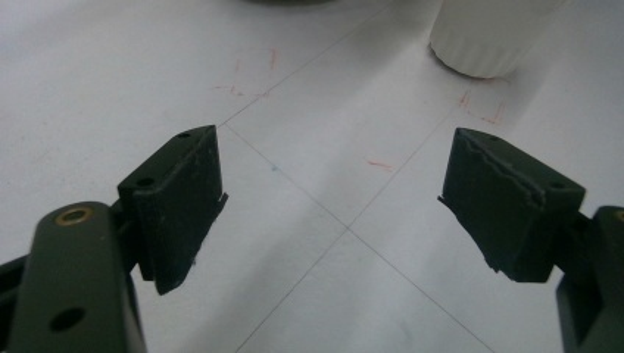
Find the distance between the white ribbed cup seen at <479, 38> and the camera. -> Approximately 18.7 centimeters.
